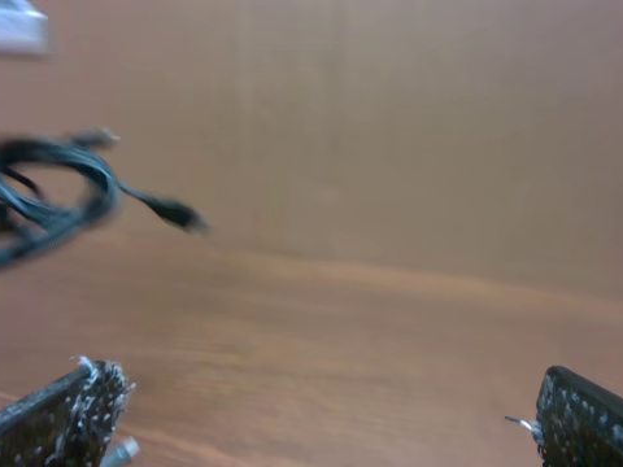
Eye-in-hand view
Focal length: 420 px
- I'd like the distance from the camera to point (182, 187). Give it in meters. Round it. Digits only.
= 0.72
- Looking from the camera, how much further away is point (31, 155) than point (11, 446) (meters)? Round it. Digits only.
= 0.20
- Can you tell how far point (473, 353) is from the camera (meters)? Round it. Digits only.
= 0.44
- Which object lies further away from the lens, point (353, 374) or point (248, 129)?
= point (248, 129)
